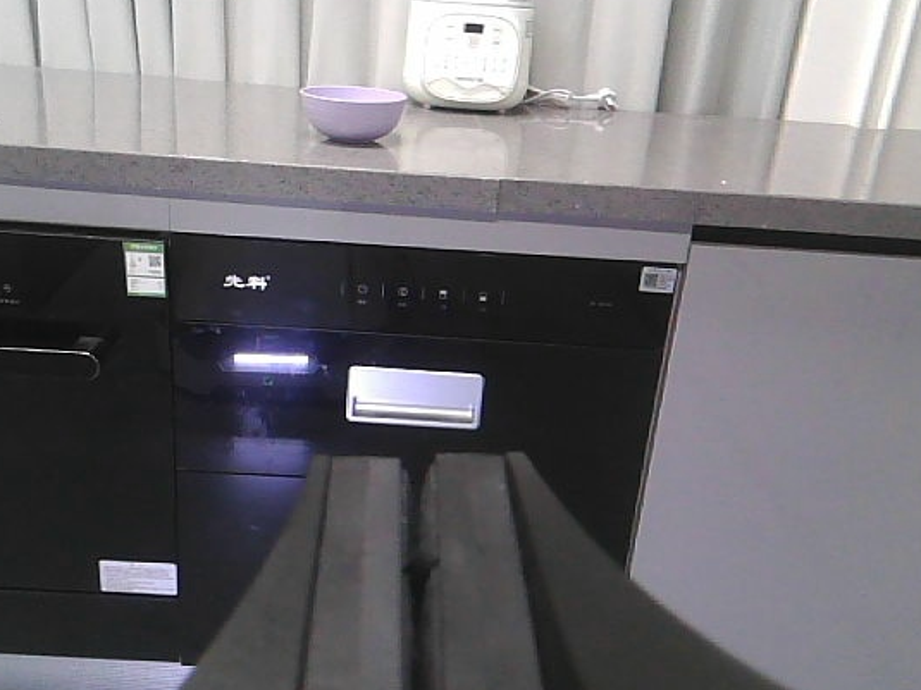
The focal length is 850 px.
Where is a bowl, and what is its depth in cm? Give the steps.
Position in the image: (345, 112)
Endpoints: (305, 114), (401, 114)
Size in pixels = 401 - 305 = 96 px
Physical size ~ 11.6 cm
Distance = focal length * physical size / size in pixels = 850 * 11.6 / 96 = 102.7 cm
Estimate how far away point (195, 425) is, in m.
1.04
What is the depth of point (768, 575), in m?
1.13
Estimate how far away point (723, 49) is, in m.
1.52
